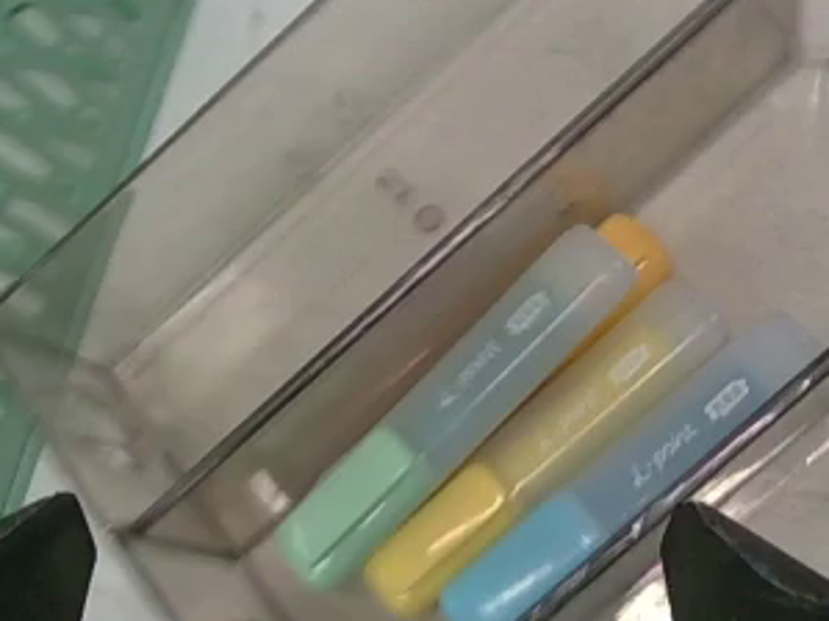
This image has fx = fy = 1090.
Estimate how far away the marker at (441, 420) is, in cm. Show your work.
Physical span ≈ 12.9 cm
Opposite edges: (293, 567), (641, 225)
Span in pixels = √((641 − 293)² + (567 − 225)²) = 488 px
Distance from the camera = focal length × physical span ÷ span in pixels = 1090 × 12.9 ÷ 488 = 28.8 cm
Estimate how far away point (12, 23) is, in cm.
30.0
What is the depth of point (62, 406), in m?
0.294
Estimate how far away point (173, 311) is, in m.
0.346
